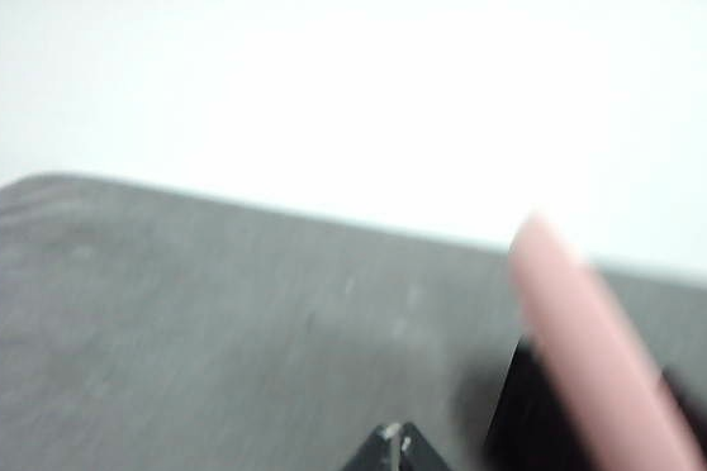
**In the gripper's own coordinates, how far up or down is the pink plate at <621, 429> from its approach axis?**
You'd move 4.3 cm down.

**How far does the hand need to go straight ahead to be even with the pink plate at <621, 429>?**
The pink plate at <621, 429> is 7.2 cm ahead.

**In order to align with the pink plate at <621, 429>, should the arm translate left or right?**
Right!

